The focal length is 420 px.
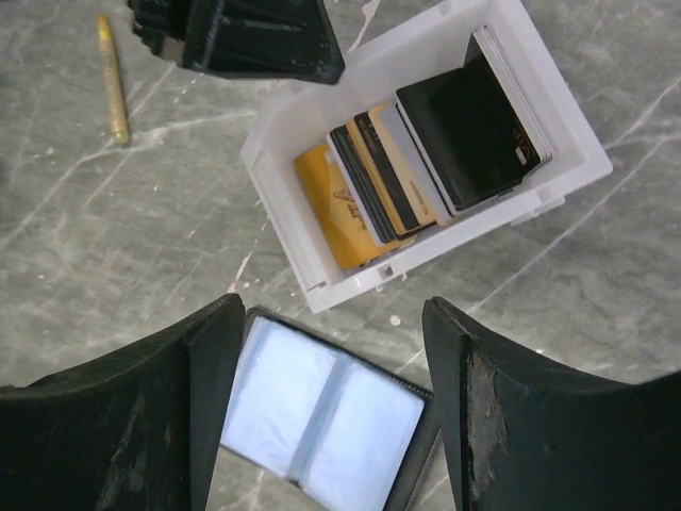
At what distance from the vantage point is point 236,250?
0.31m

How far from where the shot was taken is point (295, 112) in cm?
24.4

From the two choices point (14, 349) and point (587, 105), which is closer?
point (587, 105)

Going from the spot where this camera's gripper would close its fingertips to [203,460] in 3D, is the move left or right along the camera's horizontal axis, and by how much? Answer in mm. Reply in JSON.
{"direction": "left", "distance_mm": 34}

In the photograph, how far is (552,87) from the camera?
210 millimetres

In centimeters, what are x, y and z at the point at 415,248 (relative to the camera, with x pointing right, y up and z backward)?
(3.4, 0.2, -21.5)

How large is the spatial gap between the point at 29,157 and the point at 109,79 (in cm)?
9.6

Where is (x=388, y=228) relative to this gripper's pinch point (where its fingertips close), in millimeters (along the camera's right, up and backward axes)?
(30, 33, -127)

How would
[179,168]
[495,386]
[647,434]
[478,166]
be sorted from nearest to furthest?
1. [647,434]
2. [495,386]
3. [478,166]
4. [179,168]

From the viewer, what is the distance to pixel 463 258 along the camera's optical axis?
0.29 m

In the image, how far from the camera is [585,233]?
10.96 inches

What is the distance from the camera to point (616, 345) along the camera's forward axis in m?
0.27

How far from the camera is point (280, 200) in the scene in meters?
0.27

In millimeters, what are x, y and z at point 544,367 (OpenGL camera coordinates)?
(37, -22, -78)

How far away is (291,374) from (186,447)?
7.86 inches

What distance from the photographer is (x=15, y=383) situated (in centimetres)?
33.5

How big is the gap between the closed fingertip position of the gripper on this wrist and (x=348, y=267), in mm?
141

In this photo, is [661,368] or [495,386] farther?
[661,368]

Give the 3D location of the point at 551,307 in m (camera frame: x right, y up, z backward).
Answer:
(0.136, -0.037, -0.279)

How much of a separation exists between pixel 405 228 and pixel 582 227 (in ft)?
0.39

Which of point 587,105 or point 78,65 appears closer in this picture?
point 587,105

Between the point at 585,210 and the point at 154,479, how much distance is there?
289 mm

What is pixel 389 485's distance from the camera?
0.878ft

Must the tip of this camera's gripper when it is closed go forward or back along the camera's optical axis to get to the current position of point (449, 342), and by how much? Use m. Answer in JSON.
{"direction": "back", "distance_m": 0.041}

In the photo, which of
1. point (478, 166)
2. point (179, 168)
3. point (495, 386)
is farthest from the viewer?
point (179, 168)

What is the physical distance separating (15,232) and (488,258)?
0.38 metres

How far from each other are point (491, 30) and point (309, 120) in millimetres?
116
